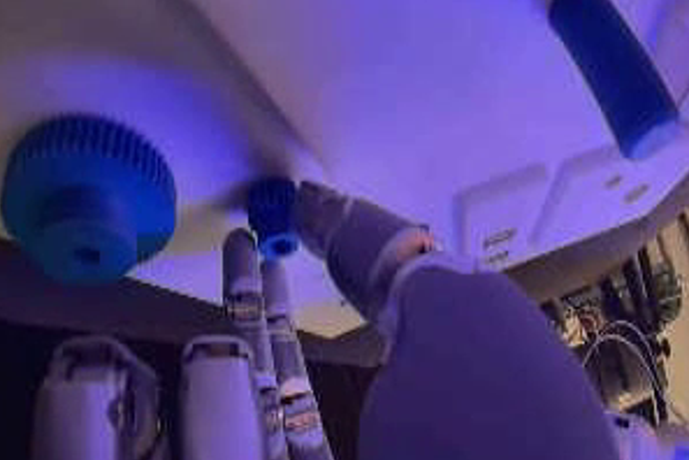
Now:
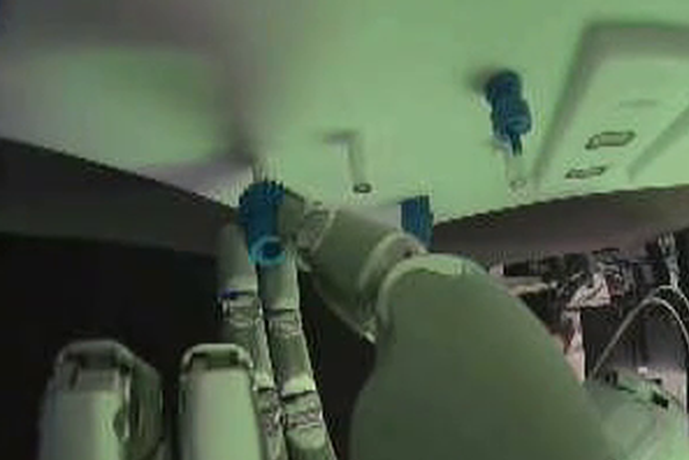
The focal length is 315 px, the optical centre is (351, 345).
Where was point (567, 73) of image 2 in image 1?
[455, 214]
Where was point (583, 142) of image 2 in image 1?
[482, 244]
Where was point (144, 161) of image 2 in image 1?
[207, 294]
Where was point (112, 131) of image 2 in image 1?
[194, 279]
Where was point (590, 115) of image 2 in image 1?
[477, 231]
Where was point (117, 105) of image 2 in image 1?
[202, 267]
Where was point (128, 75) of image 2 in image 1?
[214, 254]
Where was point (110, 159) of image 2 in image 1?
[186, 293]
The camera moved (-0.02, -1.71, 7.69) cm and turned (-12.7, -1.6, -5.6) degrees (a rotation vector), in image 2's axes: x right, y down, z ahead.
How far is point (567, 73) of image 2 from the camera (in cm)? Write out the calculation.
Same point in image 1: (455, 214)
Lens distortion: too large to triangulate
Depth ≈ 7.6 cm
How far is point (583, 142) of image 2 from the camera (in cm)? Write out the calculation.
Same point in image 1: (482, 244)
Lens distortion: too large to triangulate
Depth ≈ 10.6 cm
